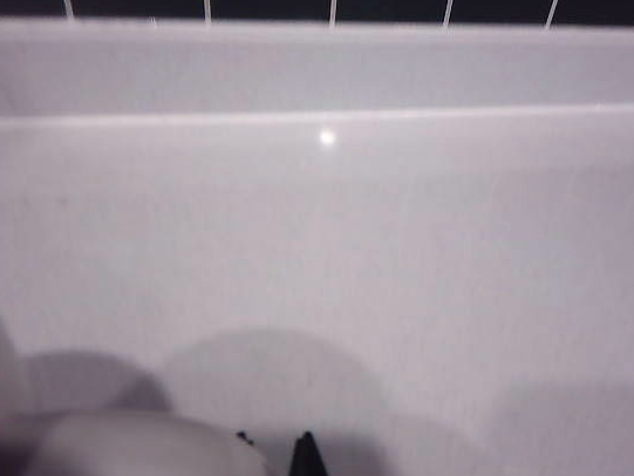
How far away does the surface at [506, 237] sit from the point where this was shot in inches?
11.0in
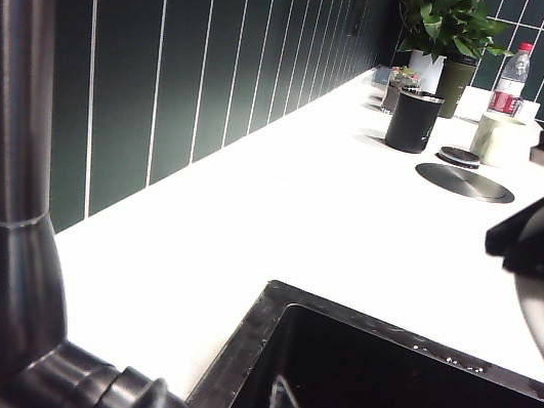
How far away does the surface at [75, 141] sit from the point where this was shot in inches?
11.5in
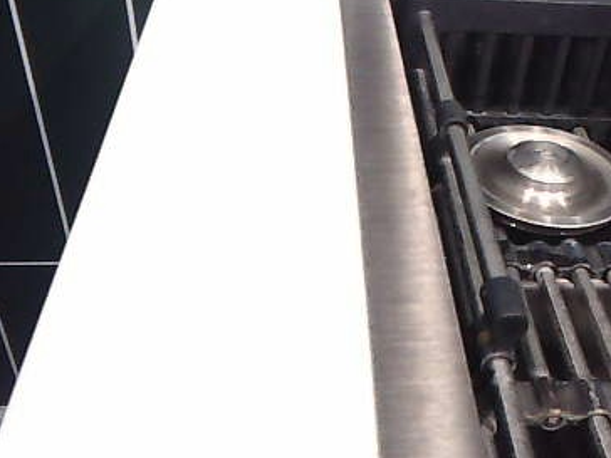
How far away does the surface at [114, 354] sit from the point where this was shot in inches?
7.7in
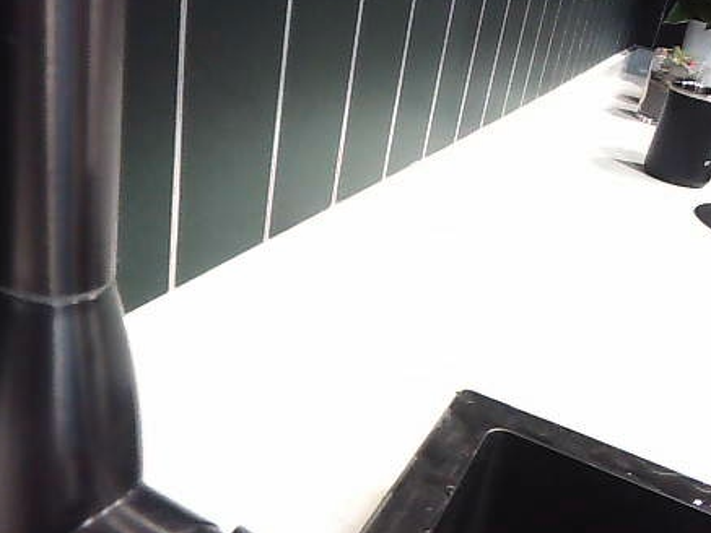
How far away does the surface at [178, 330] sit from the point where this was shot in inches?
13.3in
